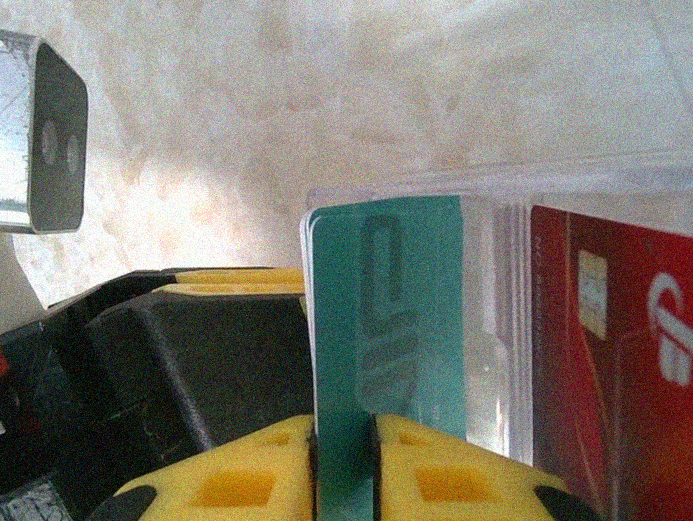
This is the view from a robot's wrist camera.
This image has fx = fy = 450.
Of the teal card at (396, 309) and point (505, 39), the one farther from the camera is point (505, 39).
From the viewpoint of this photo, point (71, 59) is 12.7 inches away.
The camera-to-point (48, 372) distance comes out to 3.5 inches.
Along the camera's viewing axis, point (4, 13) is 15.7 inches out.
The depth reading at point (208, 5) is 8.3 inches.
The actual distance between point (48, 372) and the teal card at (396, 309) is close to 2.8 inches.
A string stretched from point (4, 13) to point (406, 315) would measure 19.4 inches.
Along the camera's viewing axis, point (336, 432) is 3.3 inches out.
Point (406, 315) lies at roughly 3.8 inches from the camera.
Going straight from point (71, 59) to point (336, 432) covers 14.0 inches.
